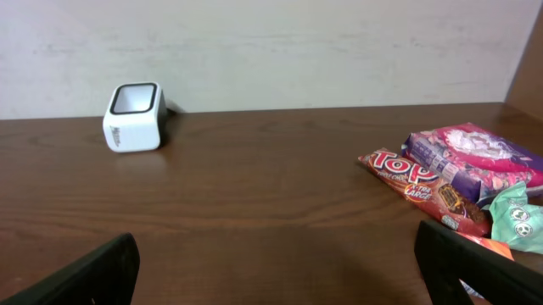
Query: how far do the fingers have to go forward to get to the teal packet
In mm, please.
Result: 148 millimeters
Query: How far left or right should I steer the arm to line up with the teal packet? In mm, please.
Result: 244 millimeters to the right
